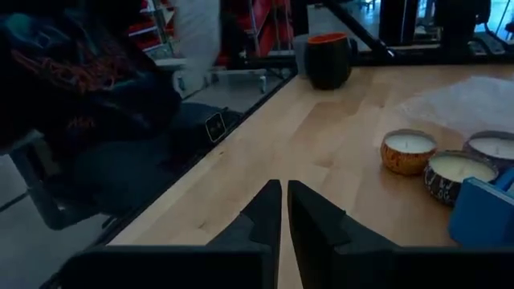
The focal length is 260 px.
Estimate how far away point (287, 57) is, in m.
0.822
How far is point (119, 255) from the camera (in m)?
0.034
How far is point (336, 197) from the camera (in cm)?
31.0
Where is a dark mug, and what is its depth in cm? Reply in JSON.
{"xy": [329, 49], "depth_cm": 56.7}
